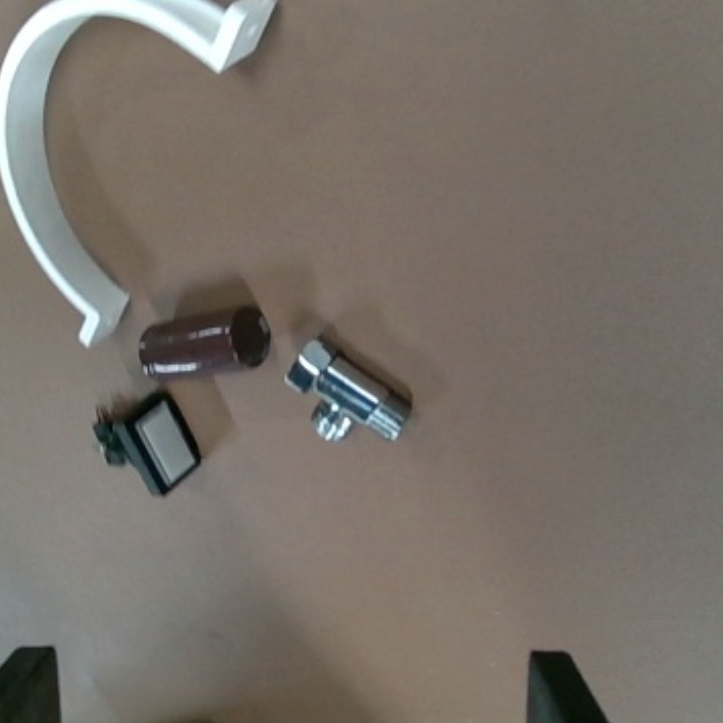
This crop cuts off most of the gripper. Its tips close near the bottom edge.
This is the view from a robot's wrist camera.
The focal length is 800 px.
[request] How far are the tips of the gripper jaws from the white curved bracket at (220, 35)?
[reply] The gap is 0.232 m.
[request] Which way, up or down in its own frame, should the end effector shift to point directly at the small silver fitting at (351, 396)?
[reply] To aim directly at the small silver fitting at (351, 396), the end effector must shift, in its own frame, up.
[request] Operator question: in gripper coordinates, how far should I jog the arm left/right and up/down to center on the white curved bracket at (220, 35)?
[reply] It's 0.034 m left and 0.181 m up in the gripper's frame.
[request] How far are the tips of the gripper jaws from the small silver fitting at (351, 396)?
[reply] The gap is 0.207 m.
